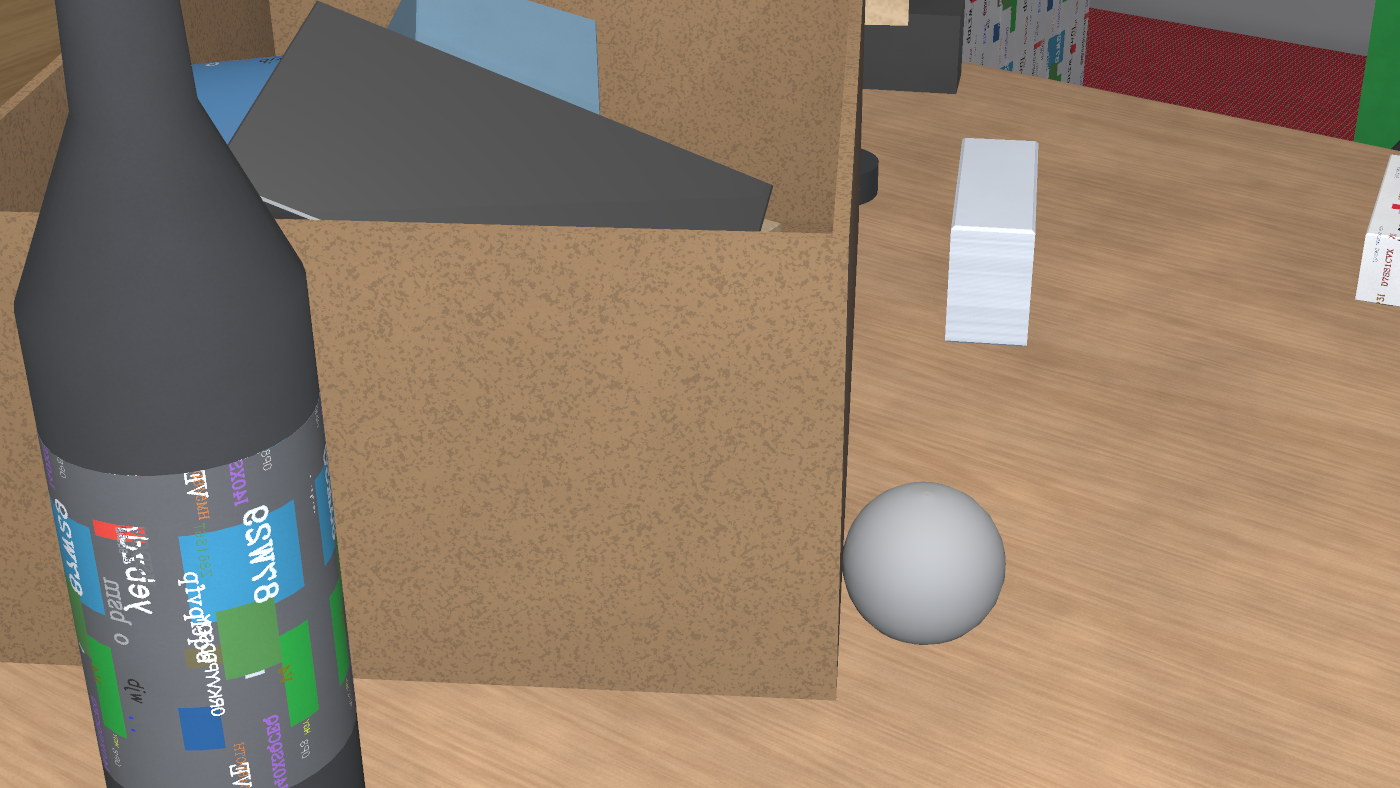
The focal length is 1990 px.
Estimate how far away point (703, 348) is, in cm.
61.4
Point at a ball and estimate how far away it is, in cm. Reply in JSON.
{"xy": [923, 563], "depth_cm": 66.8}
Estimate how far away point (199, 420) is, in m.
0.511
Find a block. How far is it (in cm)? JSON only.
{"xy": [992, 243], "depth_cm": 87.9}
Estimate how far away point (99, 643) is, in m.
0.551
